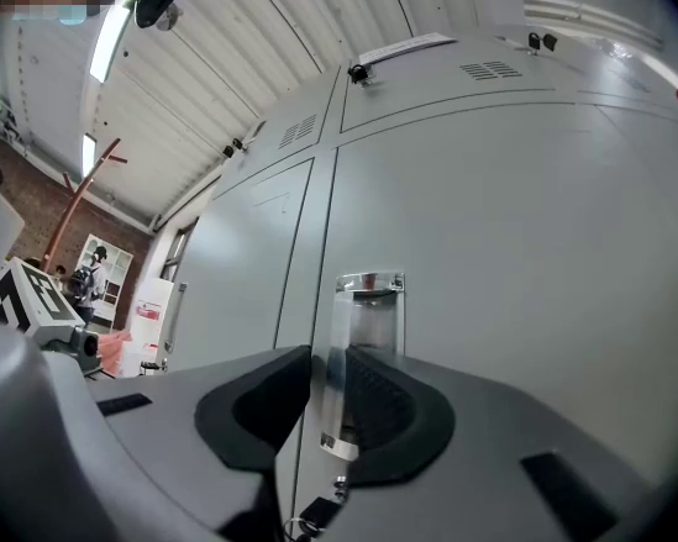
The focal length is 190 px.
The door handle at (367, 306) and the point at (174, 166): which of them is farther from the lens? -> point at (174, 166)
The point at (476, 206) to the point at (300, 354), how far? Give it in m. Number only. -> 0.133
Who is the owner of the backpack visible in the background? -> The photo does not show who owns the backpack, so this cannot be determined.
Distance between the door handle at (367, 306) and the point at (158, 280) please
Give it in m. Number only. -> 1.501
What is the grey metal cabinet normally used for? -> It is normally used for storing items securely behind closed doors.
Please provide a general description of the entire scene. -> A gripper with dark-padded fingers is positioned at a recessed handle on a large grey metal cabinet. In the background on the left, there are a brick wall, a white shelving unit and a person wearing a backpack. Bright elongated lights are mounted beneath a pale ribbed ceiling.
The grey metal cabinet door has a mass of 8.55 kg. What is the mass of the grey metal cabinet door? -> 8.55 kg
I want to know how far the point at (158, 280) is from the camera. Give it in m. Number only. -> 0.957
